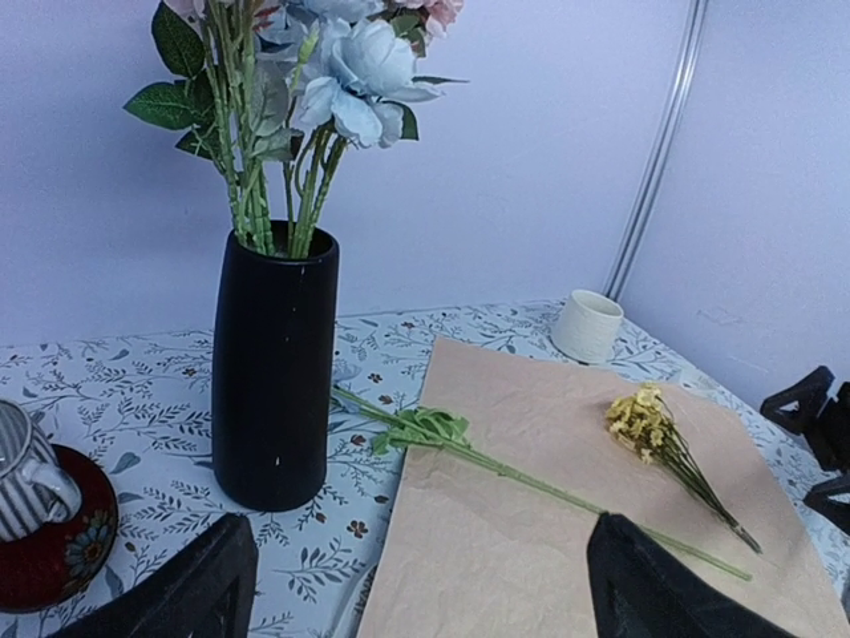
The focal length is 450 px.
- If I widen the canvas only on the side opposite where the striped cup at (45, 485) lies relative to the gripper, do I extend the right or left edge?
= right
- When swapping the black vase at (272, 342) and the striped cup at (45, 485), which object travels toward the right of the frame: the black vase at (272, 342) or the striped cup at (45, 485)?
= the striped cup
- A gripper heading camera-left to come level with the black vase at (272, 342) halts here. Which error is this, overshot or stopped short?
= stopped short
